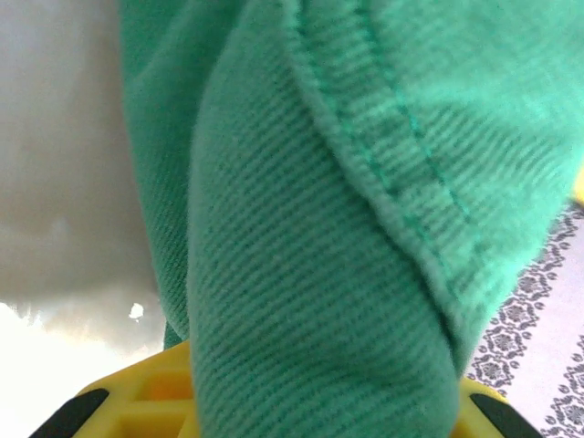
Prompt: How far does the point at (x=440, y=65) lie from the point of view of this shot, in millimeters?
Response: 55 millimeters or so.

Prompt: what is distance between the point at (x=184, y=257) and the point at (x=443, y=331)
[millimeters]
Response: Around 60 millimeters.

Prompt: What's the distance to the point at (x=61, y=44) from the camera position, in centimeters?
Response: 8.1 centimeters from the camera.

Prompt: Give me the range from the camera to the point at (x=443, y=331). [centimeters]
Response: I'd say 5.4 centimeters.

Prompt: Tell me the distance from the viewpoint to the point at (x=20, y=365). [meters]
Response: Estimated at 0.097 meters.

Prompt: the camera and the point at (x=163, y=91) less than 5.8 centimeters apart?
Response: No

